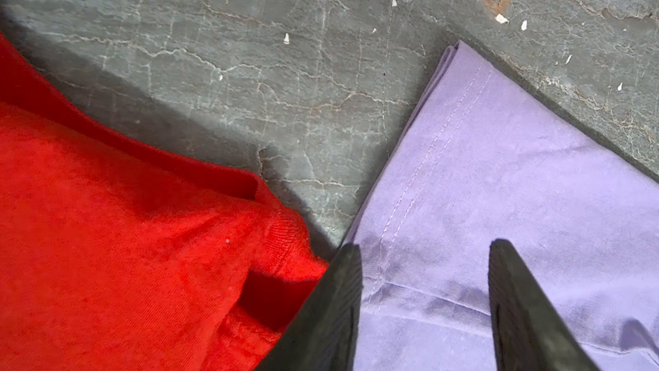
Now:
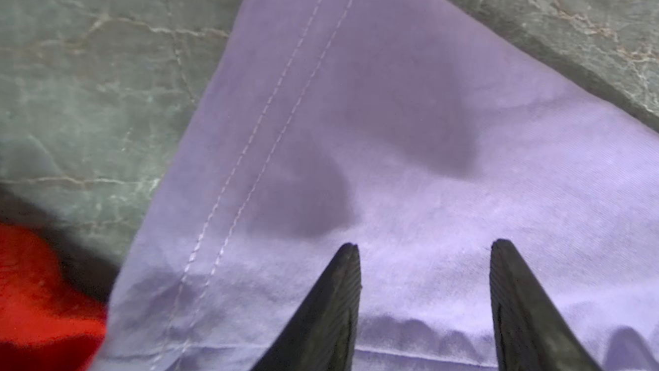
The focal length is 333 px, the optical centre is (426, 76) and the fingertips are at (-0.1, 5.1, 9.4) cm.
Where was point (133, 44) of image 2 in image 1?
[363, 107]
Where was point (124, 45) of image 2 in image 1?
[359, 107]
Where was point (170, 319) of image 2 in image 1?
[379, 262]
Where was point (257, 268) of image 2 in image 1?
[415, 241]
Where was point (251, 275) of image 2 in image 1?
[412, 245]
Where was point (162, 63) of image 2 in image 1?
[375, 118]
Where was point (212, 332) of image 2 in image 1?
[395, 276]
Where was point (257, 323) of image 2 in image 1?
[416, 274]
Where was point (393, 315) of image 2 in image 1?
[482, 289]
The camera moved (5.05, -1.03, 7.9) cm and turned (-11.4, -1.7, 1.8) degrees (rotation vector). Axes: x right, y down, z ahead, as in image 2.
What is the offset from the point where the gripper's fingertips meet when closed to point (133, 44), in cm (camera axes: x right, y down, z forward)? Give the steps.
Same point in image 1: (363, 107)
Lens distortion: small
With the camera's turn undone = (363, 107) rotated by (11.4, 1.7, -1.8) degrees = (373, 42)
Parallax in x = 373 - 133 = 240 px
Pixels from centre = 373 - 426 = -53 px
Depth = (focal length · move right - pixels from centre · move ahead) / parallax = (333 · 5.05 - (-53) · 7.9) / 240 = (1681.65 - (-418.7)) / 240 = 2100.35 / 240 = 8.8 cm
Right of the camera = (x - centre x) · depth / focal length = (133 - 426) · 8.8 / 333 = -7.7 cm
Down from the camera = (y - centre y) · depth / focal length = (44 - 76) · 8.8 / 333 = -0.8 cm
From the fingertips = (right, down, depth) - fingertips = (-7.7, -0.8, 8.8) - (-0.1, 5.1, 9.4) = (-7.6, -5.9, -0.6) cm
Between the fingers? no
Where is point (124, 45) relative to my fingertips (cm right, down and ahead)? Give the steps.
Same point in image 1: (359, 107)
Lens distortion: small
With the camera's turn undone = (359, 107) rotated by (11.4, 1.7, -1.8) degrees = (369, 42)
Parallax in x = 369 - 124 = 245 px
Pixels from centre = 369 - 426 = -57 px
Depth = (focal length · move right - pixels from centre · move ahead) / parallax = (333 · 5.05 - (-57) · 7.9) / 245 = (1681.65 - (-450.3)) / 245 = 2131.95 / 245 = 8.7 cm
Right of the camera = (x - centre x) · depth / focal length = (124 - 426) · 8.7 / 333 = -7.9 cm
Down from the camera = (y - centre y) · depth / focal length = (45 - 76) · 8.7 / 333 = -0.8 cm
From the fingertips = (right, down, depth) - fingertips = (-7.9, -0.8, 8.7) - (-0.1, 5.1, 9.4) = (-7.8, -5.9, -0.7) cm
Between the fingers? no
